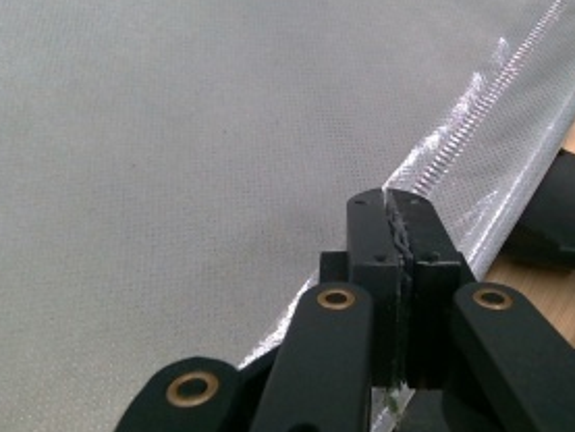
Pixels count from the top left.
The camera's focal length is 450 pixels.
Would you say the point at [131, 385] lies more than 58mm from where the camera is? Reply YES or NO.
YES.

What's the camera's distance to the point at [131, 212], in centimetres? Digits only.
13.1

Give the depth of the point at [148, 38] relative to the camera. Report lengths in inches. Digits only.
6.5

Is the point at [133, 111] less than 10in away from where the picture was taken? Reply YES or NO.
YES.

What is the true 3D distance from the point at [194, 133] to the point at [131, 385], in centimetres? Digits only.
7.7

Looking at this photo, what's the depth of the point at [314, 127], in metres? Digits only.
0.153

